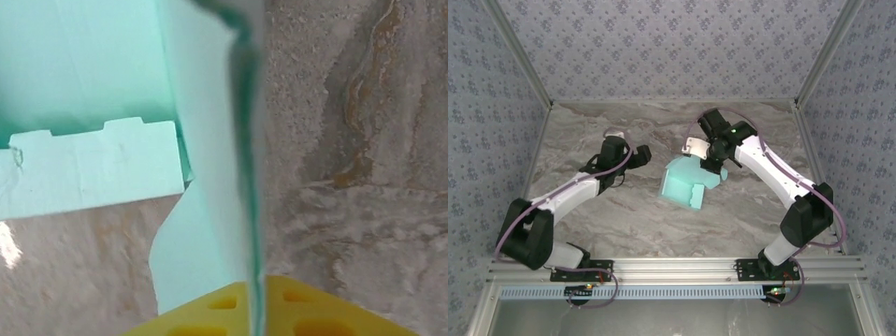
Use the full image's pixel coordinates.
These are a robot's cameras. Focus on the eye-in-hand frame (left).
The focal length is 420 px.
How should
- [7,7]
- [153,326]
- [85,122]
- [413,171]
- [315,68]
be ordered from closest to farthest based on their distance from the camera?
[153,326], [7,7], [85,122], [315,68], [413,171]

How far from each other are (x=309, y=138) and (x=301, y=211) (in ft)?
0.160

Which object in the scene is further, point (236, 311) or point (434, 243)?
point (434, 243)

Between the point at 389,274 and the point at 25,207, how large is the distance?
9.37 inches

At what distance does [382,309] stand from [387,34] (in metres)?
0.193

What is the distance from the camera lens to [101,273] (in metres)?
0.266

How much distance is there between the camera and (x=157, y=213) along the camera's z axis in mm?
262

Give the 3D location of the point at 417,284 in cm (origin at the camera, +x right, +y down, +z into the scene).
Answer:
(14.2, 8.6, 30.3)

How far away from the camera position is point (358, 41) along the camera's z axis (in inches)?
10.06

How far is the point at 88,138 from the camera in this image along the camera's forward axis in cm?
21.3

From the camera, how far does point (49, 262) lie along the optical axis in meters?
0.260

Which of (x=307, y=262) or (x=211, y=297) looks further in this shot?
(x=307, y=262)

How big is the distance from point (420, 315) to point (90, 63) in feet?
0.935

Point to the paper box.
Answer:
(80, 42)

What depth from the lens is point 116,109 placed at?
22.0 centimetres

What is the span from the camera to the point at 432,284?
305mm

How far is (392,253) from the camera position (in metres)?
0.294

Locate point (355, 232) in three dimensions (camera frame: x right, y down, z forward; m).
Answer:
(0.090, 0.044, 0.286)
